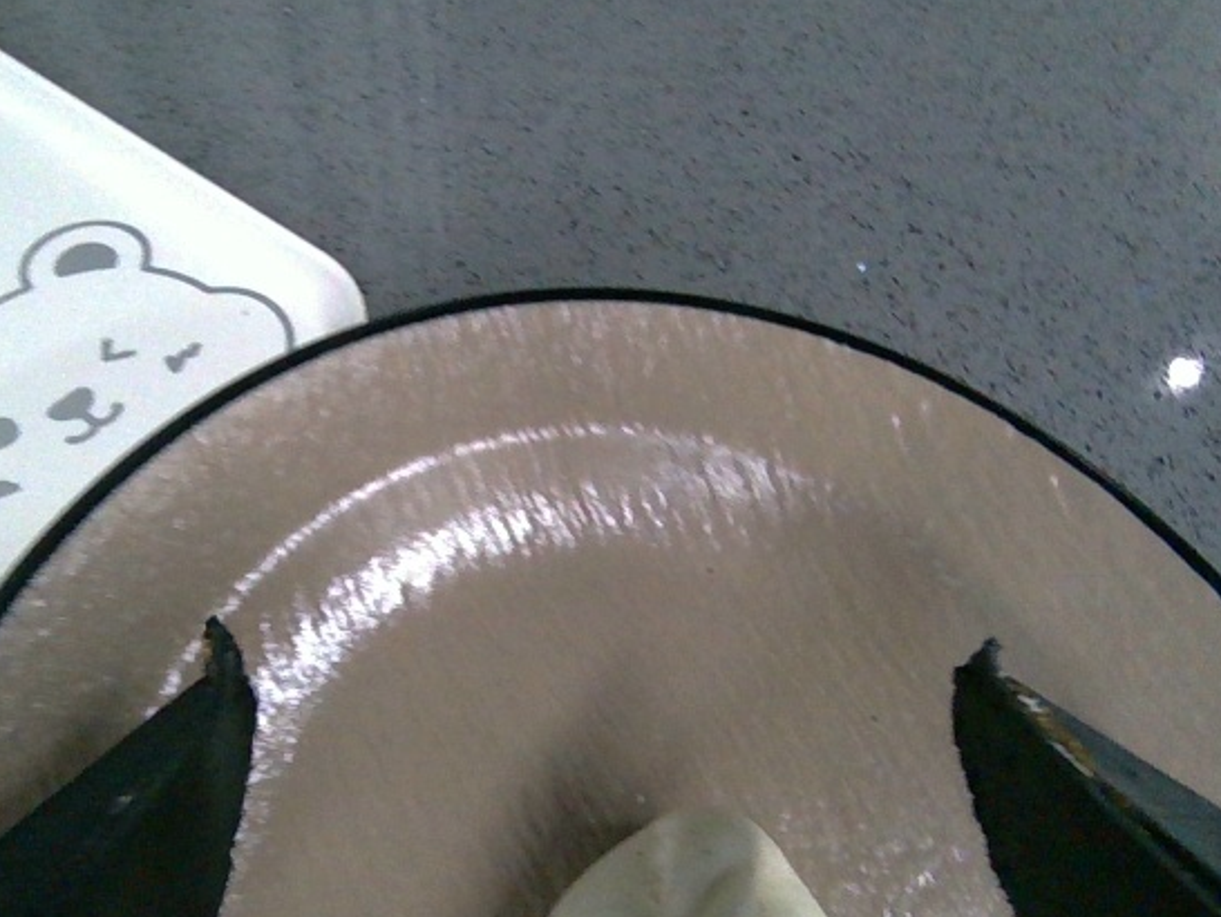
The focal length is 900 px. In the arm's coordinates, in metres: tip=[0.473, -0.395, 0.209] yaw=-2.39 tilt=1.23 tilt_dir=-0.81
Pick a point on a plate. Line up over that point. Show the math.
Plate: pixel (564, 571)
Where the gripper would land: (574, 860)
Offset right in the image ≈ 0.000 m
Offset up in the image ≈ 0.051 m
Image right, in the arm's axes = (cos(yaw), sin(yaw)) = (cos(-2.39), sin(-2.39)) = (-0.731, -0.683)
Image up, in the arm's axes = (-sin(yaw), cos(yaw)) = (0.683, -0.731)
Move = offset right · image right + offset up · image up = 0.000 · (-0.731, -0.683) + 0.051 · (0.683, -0.731) = (0.035, -0.037) m
Target = tip + move = (0.473, -0.395) + (0.035, -0.037) = (0.508, -0.432) m
Length of the move = √(0.035² + (-0.037)²) = 0.051 m
Lined up before the move (within 0.02 m)? 0.051 ≥ 0.02, so no
